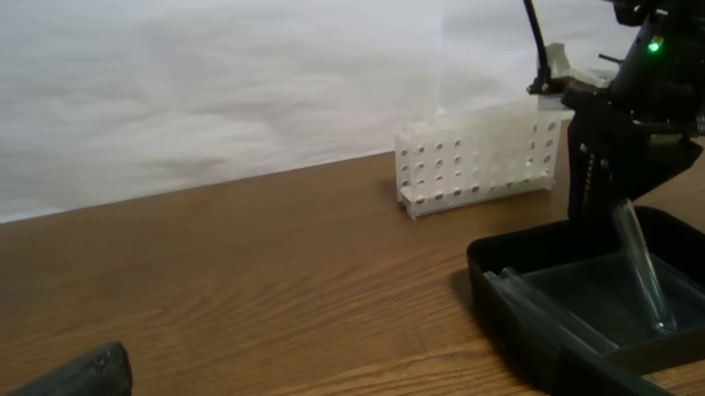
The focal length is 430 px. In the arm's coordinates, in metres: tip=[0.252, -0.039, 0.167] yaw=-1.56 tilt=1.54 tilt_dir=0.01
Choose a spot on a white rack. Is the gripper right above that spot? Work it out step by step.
White rack: at (481, 164)
Going straight down, the gripper lands: below the image
Offset right in the image ≈ 0.123 m
Offset up in the image ≈ 0.387 m
Image right, in the arm's axes = (cos(yaw), sin(yaw)) = (cos(-1.56), sin(-1.56)) = (0.011, -1.000)
Image up, in the arm's axes = (-sin(yaw), cos(yaw)) = (1.000, 0.011)
Move = offset right × image right + offset up × image up = 0.123 × (0.011, -1.000) + 0.387 × (1.000, 0.011) = (0.388, -0.119) m
Goal = tip + move = (0.252, -0.039) + (0.388, -0.119) = (0.640, -0.158) m
Distance to move = √(0.388² + (-0.119)²) = 0.406 m
Lined up (within 0.02 m)? 0.406 ≥ 0.02, so no
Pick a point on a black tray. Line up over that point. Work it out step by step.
Black tray: at (506, 270)
Going straight down, the gripper lands: below the image
Offset right in the image ≈ 0.114 m
Offset up in the image ≈ 0.242 m
Image right, in the arm's axes = (cos(yaw), sin(yaw)) = (cos(-1.56), sin(-1.56)) = (0.011, -1.000)
Image up, in the arm's axes = (-sin(yaw), cos(yaw)) = (1.000, 0.011)
Move = offset right × image right + offset up × image up = 0.114 × (0.011, -1.000) + 0.242 × (1.000, 0.011) = (0.243, -0.111) m
Goal = tip + move = (0.252, -0.039) + (0.243, -0.111) = (0.495, -0.150) m
Distance to move = √(0.243² + (-0.111)²) = 0.267 m
Lined up before the move (within 0.02 m)? 0.267 ≥ 0.02, so no
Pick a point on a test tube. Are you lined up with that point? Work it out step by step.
Test tube: at (641, 270)
Going straight down, the gripper lands: below the image
Offset right in the image ≈ 0.201 m
Offset up in the image ≈ 0.207 m
Image right, in the arm's axes = (cos(yaw), sin(yaw)) = (cos(-1.56), sin(-1.56)) = (0.011, -1.000)
Image up, in the arm's axes = (-sin(yaw), cos(yaw)) = (1.000, 0.011)
Move = offset right × image right + offset up × image up = 0.201 × (0.011, -1.000) + 0.207 × (1.000, 0.011) = (0.209, -0.199) m
Goal = tip + move = (0.252, -0.039) + (0.209, -0.199) = (0.461, -0.238) m
Distance to move = √(0.209² + (-0.199)²) = 0.289 m
Lined up (within 0.02 m)? 0.289 ≥ 0.02, so no
